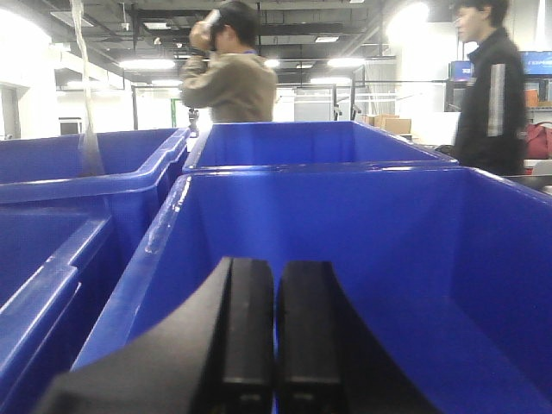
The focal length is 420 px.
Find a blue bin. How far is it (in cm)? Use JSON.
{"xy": [343, 141], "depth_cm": 98.9}
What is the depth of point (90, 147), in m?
0.686
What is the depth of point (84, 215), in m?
0.396
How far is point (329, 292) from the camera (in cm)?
9.9
